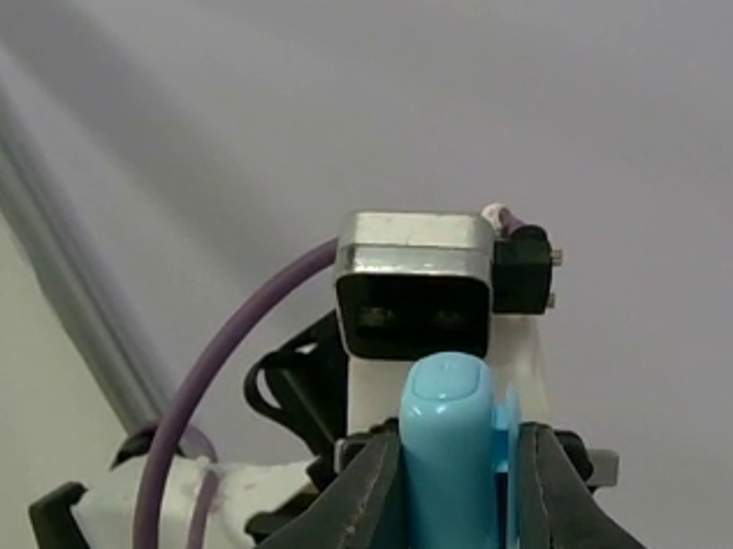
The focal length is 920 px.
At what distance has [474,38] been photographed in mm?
650

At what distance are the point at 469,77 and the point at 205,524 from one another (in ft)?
1.207

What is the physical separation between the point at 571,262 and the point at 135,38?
0.381 m

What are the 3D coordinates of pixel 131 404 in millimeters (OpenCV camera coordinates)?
(-184, 104, 753)

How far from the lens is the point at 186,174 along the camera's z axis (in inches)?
30.30

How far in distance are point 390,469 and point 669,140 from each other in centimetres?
54.7

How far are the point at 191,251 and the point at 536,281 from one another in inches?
22.44

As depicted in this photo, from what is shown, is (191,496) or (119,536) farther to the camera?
(119,536)

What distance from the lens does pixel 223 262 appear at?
2.561 ft

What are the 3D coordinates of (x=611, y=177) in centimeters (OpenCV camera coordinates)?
(17.3, -6.9, 63.9)

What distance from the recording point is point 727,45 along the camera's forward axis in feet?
1.924

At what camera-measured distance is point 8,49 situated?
804 mm

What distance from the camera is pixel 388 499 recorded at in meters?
0.115

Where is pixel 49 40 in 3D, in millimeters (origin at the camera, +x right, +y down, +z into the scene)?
(-250, -186, 786)

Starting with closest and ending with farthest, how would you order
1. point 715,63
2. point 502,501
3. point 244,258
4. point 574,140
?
point 502,501
point 715,63
point 574,140
point 244,258

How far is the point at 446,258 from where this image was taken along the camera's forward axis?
0.246 m

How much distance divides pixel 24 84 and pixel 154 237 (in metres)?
0.162

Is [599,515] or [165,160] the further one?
[165,160]

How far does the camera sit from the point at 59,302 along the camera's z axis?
2.512 feet

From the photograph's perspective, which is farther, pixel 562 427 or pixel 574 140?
pixel 562 427

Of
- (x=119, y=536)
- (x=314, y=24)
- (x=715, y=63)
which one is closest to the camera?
(x=119, y=536)

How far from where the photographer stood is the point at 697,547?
2.252 ft

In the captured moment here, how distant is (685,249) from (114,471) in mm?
402
